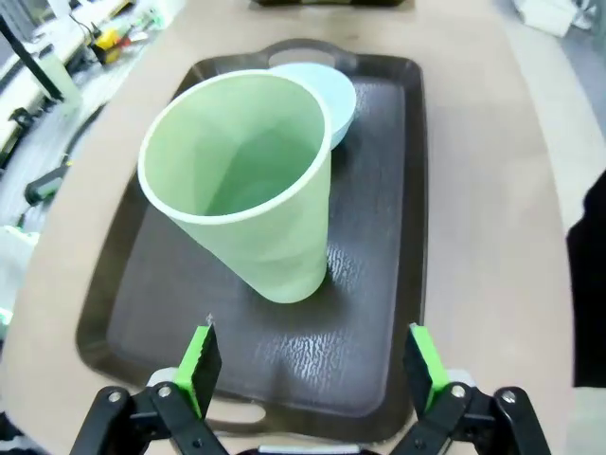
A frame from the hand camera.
Prompt: Out of the spot at x=400, y=355 and the spot at x=578, y=199, which is closer in?
Response: The spot at x=400, y=355

Prompt: Determine the distance from the green cup seen at x=247, y=180 to the spot at x=548, y=65. I need it in centimetres.
Response: 233.5 cm

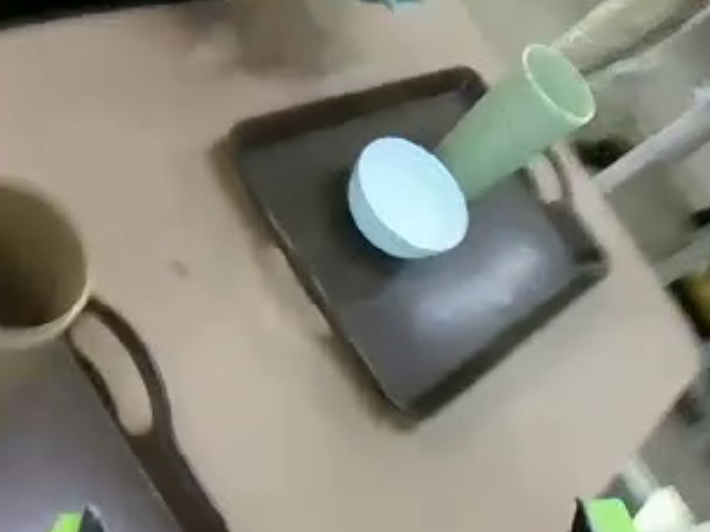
Prompt: Out of the spot at x=511, y=240 and the tan cup seen at x=1, y=303, which is closer in?
Response: The tan cup seen at x=1, y=303

Prompt: Determine the distance from the spot at x=460, y=94 to the tan cup seen at x=1, y=303. I need it in centimetres.
Response: 65.1 cm

